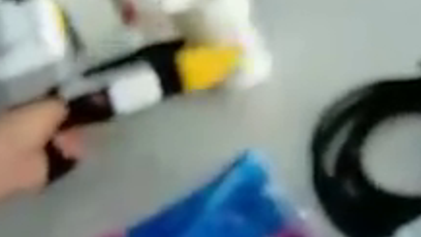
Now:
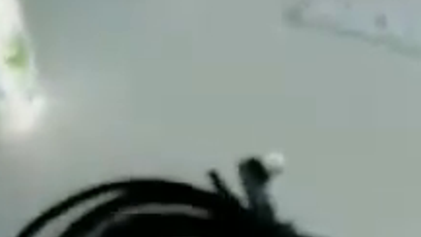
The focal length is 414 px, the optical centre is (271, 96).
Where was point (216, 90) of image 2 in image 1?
[390, 26]
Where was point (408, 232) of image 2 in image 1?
out of view
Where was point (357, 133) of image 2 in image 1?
out of view
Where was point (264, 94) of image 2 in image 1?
out of view
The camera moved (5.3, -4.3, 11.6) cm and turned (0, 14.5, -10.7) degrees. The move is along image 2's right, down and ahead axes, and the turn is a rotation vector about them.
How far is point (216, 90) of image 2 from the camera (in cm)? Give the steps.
In image 1: (390, 26)
Lens distortion: too large to triangulate
Depth by eye ~ 22.9 cm
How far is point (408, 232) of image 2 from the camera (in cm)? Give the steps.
In image 1: out of view, so can't triangulate
Depth by eye ~ 14.7 cm
